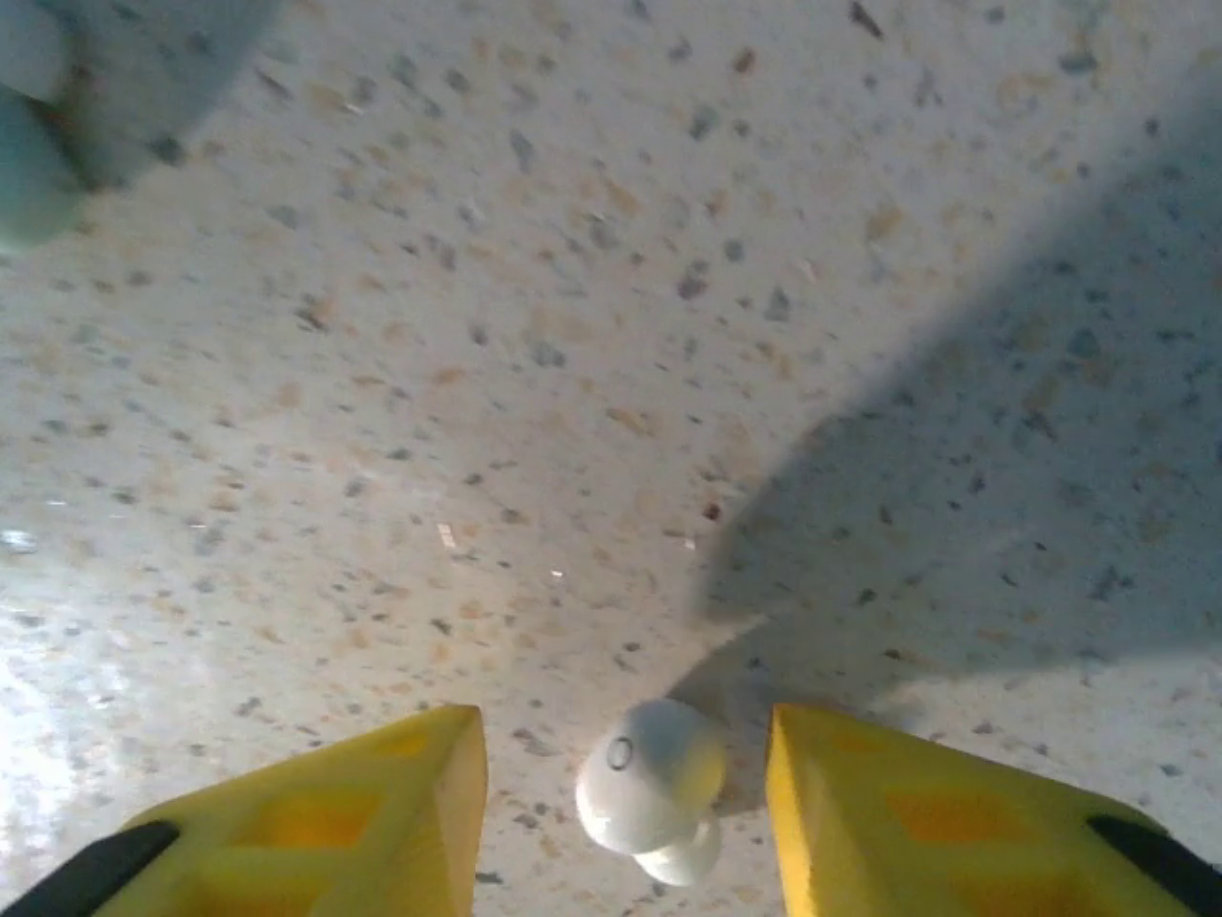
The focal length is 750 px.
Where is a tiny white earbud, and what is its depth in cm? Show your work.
Position in the image: (652, 778)
Edge pixels: (625, 853), (706, 719)
Span in the image = sqrt((706 - 625)**2 + (853 - 719)**2) = 157 px
Real span ~ 1.9 cm
Depth = focal length * real span / span in the image = 750 * 1.9 / 157 = 9.1 cm
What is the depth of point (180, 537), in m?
0.103
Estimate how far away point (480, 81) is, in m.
0.079
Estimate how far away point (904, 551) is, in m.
0.090
